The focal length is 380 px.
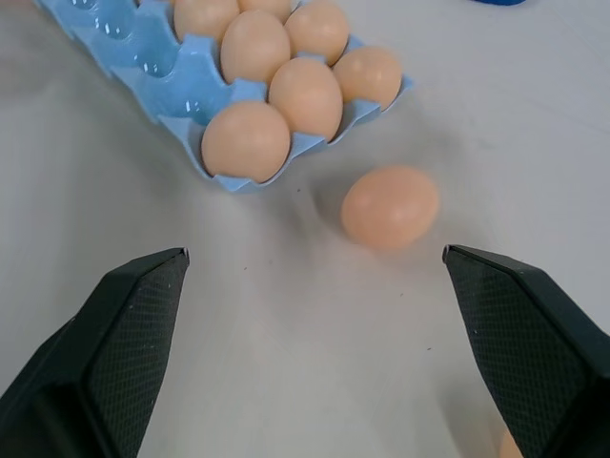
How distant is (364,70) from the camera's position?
8.86 inches

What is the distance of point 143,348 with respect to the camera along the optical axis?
0.238 ft

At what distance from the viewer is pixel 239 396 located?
15.4cm

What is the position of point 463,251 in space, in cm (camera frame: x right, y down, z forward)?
(4.2, 0.5, 9.4)

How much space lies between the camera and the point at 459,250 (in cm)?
9.7

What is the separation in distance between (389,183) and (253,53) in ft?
0.37

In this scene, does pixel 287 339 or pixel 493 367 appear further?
pixel 287 339

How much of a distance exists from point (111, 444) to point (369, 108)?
0.671 feet

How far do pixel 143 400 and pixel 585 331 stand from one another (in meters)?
0.08

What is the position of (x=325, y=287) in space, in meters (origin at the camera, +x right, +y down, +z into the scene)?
(0.014, 0.029, 0.186)

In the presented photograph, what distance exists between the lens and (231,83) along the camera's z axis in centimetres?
21.9

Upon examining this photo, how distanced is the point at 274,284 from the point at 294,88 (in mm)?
105

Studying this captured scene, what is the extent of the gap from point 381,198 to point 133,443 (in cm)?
14.6

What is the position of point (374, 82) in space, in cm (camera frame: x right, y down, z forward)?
(4.6, -8.9, 22.5)

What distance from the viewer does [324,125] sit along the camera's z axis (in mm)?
207

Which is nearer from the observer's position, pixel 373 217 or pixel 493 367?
pixel 493 367

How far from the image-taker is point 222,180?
0.20 meters

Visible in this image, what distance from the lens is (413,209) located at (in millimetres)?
182

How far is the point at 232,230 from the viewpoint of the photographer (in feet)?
0.67

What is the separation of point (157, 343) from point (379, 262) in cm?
13.5

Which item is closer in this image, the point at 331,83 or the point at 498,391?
the point at 498,391
